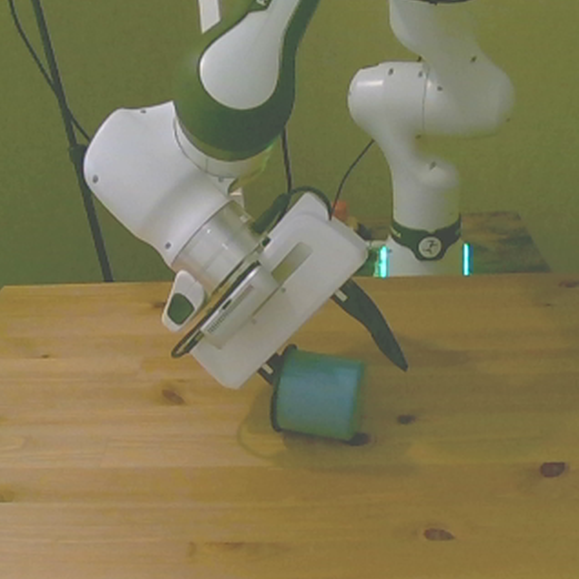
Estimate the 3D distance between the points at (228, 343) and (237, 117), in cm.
22.2
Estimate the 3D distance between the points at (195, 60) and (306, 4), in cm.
11.3
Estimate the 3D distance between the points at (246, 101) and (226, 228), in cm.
11.9
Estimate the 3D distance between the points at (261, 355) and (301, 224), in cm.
13.8
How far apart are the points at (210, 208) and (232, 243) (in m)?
0.04
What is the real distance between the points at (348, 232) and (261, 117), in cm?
13.1
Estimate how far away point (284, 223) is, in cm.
62.8
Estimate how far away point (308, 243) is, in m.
0.63
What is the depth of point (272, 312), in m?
0.66
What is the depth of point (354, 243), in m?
0.63
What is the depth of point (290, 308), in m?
0.66
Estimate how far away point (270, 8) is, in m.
0.58
